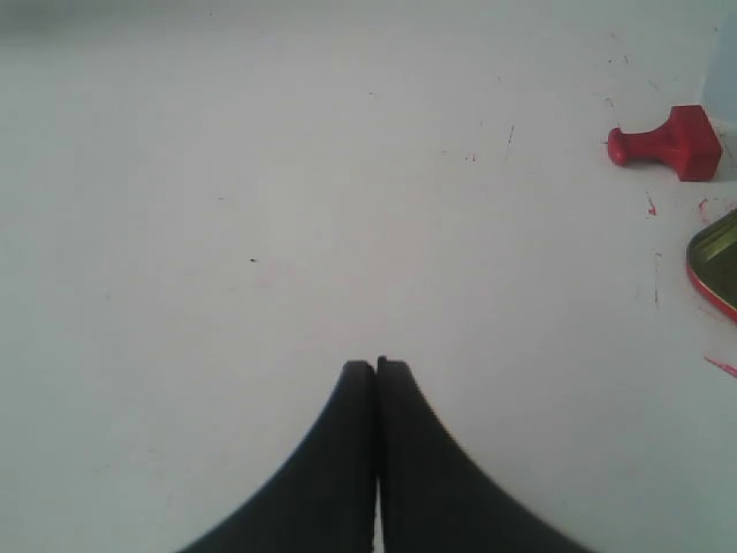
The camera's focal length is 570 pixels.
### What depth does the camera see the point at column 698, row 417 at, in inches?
9 inches

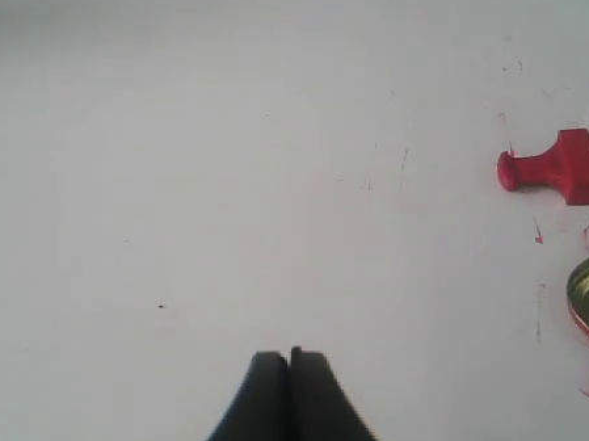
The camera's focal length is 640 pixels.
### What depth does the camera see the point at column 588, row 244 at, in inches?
14 inches

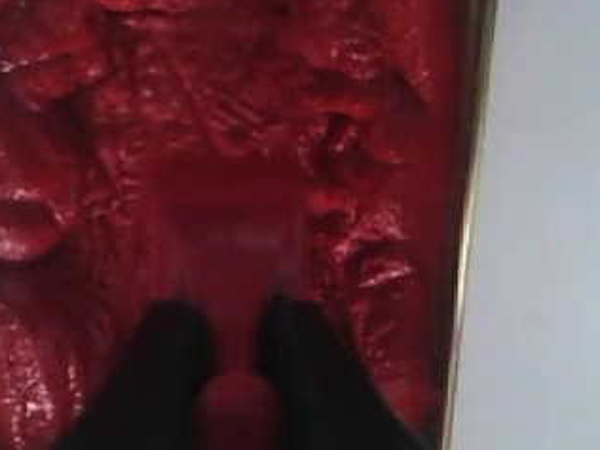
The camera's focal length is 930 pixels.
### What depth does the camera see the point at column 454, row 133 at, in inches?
7 inches

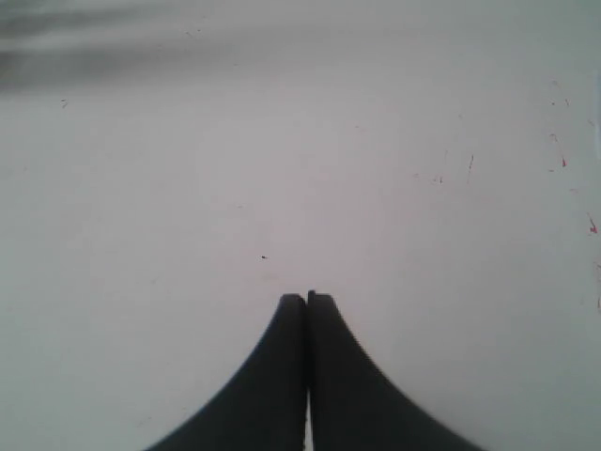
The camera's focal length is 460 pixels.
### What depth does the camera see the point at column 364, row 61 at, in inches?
19 inches

